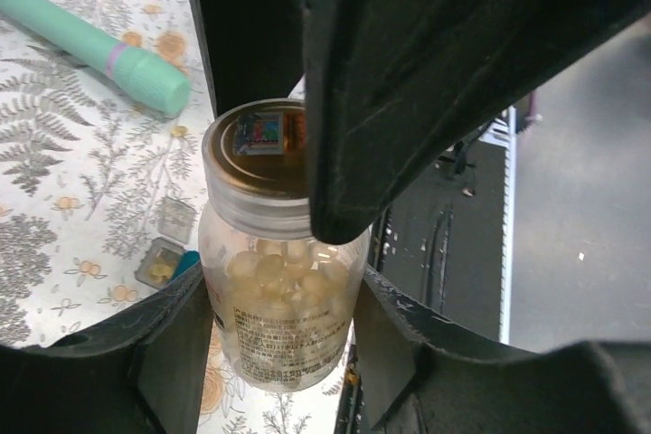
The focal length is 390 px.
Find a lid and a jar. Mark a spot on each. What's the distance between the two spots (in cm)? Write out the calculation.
Lid: at (254, 142), depth ≈ 9.6 cm
Jar: at (283, 278), depth ≈ 10.4 cm
Offset in the image plane ≈ 3.5 cm
Depth offset = 10.4 − 9.6 = 0.8 cm
Distance = √(offset in the image plane² + depth offset²) = √(3.5² + 0.8²) = 3.6 cm
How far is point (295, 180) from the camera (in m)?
0.090
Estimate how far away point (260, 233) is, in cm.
9.9
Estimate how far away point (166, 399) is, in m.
0.087
